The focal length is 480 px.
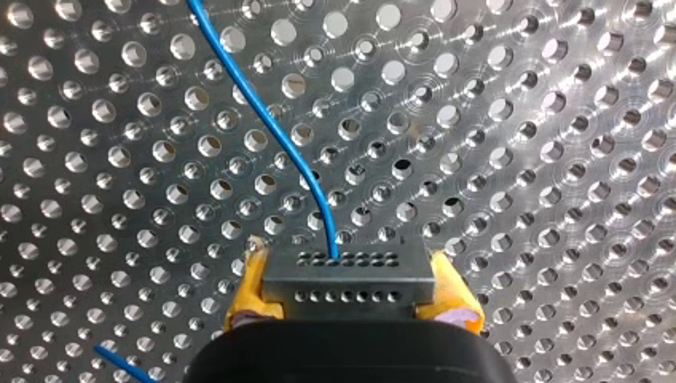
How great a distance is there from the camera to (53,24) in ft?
0.61

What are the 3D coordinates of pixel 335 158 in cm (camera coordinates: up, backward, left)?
(2.0, -20.3, 0.2)

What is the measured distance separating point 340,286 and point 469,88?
111 millimetres

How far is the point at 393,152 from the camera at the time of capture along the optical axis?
0.20 metres

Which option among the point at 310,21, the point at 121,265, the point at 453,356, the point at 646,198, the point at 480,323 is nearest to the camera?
the point at 453,356

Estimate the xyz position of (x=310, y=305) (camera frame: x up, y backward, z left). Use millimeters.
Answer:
(-24, -116, 7)

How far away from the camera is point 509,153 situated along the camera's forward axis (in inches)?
7.81

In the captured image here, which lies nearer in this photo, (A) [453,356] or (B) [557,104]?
(A) [453,356]

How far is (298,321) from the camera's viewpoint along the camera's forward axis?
8.3 cm

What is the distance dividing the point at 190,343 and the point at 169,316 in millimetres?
19

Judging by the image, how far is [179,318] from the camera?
0.24 metres

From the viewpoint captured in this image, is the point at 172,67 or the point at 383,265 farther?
the point at 172,67

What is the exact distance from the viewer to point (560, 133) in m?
0.19

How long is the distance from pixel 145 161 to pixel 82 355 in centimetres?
12.2

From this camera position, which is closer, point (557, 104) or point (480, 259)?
point (557, 104)

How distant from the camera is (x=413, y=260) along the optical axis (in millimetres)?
120

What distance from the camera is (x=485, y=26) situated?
0.586 feet

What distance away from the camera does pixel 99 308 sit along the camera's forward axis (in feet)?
0.80

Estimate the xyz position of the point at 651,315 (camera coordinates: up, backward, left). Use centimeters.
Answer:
(-5.2, -22.7, -14.7)

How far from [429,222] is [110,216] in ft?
0.48

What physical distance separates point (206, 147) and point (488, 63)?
4.70 inches

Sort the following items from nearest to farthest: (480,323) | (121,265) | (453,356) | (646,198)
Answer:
(453,356), (480,323), (646,198), (121,265)

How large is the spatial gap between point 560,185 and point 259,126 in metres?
0.13
